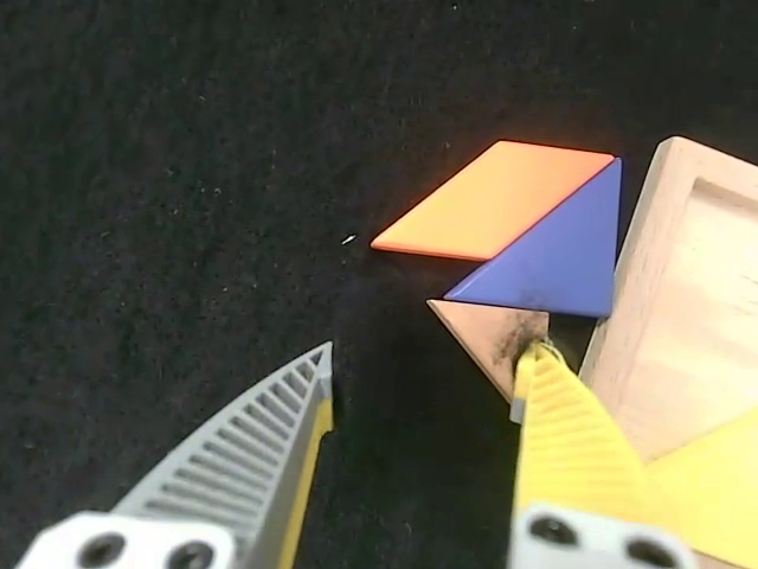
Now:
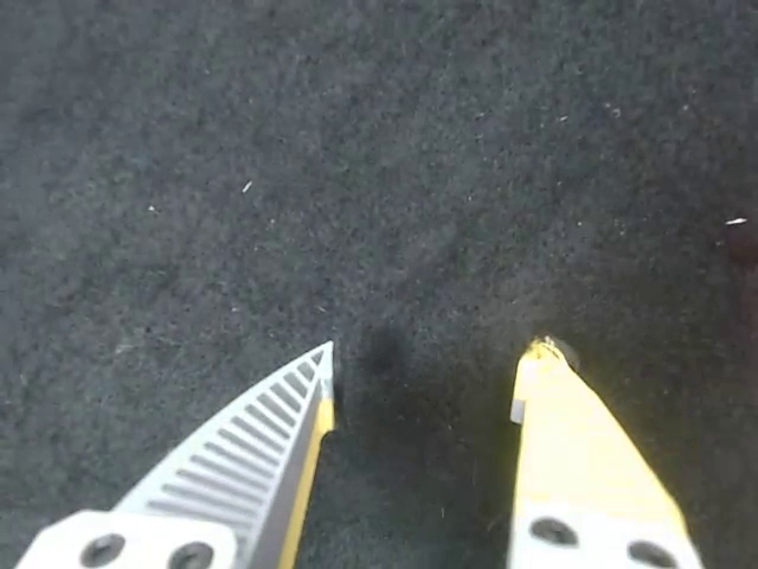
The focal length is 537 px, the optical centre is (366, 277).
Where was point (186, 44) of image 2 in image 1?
out of view
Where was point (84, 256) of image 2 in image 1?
out of view
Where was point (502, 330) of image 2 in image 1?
[194, 402]
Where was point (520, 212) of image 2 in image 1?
[171, 299]
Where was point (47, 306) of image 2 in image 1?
out of view
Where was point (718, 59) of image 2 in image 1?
[285, 120]
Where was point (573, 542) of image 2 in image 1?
on the gripper
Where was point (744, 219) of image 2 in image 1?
[357, 236]
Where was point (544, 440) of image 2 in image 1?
on the gripper
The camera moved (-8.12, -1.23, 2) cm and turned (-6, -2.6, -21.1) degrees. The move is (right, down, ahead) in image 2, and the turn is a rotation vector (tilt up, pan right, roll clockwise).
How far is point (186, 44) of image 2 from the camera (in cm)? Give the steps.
In image 1: out of view, so can't triangulate
Depth ≈ 13.0 cm
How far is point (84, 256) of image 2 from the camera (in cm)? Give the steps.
In image 1: out of view, so can't triangulate
Depth ≈ 13.3 cm
